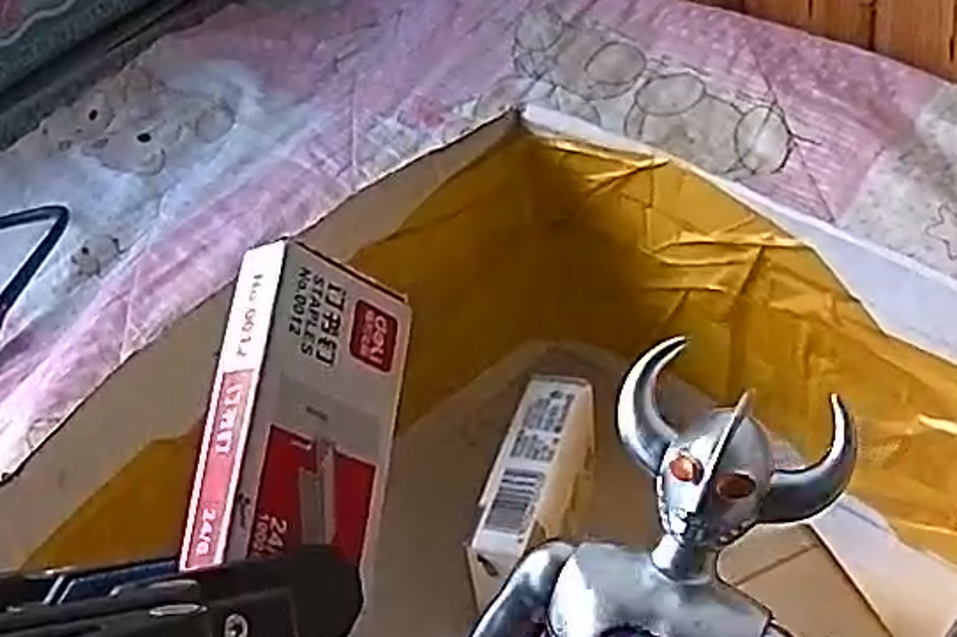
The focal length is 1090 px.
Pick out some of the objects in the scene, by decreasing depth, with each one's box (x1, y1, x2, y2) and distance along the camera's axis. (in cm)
small white box: [466, 376, 595, 605], 34.0 cm
red and white box: [180, 242, 410, 568], 20.5 cm

